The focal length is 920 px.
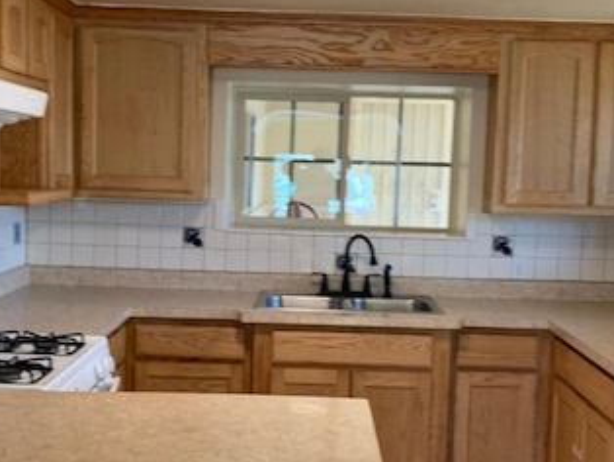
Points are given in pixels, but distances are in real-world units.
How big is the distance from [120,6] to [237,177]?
3.13 feet

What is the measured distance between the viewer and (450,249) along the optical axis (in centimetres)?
430

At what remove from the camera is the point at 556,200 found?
13.1 ft

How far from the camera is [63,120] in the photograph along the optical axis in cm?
383

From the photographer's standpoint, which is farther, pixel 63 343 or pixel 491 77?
pixel 491 77

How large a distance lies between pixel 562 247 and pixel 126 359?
2.04 metres

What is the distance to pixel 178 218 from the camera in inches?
169

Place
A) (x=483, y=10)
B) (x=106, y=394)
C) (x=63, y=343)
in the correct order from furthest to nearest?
(x=483, y=10) > (x=63, y=343) > (x=106, y=394)

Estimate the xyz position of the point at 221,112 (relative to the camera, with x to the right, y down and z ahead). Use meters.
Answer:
(-0.39, -0.54, 4.23)

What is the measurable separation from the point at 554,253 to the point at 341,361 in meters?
1.24

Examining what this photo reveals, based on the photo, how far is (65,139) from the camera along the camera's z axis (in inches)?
152

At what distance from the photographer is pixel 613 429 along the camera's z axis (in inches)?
120

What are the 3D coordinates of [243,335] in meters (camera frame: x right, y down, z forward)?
(-0.26, 0.43, 3.76)

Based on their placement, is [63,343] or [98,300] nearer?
[63,343]

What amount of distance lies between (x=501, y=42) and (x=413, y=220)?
95 centimetres

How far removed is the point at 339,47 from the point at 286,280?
3.56ft

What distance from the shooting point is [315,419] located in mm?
2147

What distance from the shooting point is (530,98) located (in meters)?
3.95

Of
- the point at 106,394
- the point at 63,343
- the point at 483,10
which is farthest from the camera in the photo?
the point at 483,10

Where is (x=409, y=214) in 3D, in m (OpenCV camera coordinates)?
(0.49, -0.08, 4.44)

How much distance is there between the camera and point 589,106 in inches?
156

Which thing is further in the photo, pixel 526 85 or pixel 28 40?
pixel 526 85

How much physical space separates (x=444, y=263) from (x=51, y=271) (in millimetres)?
1828
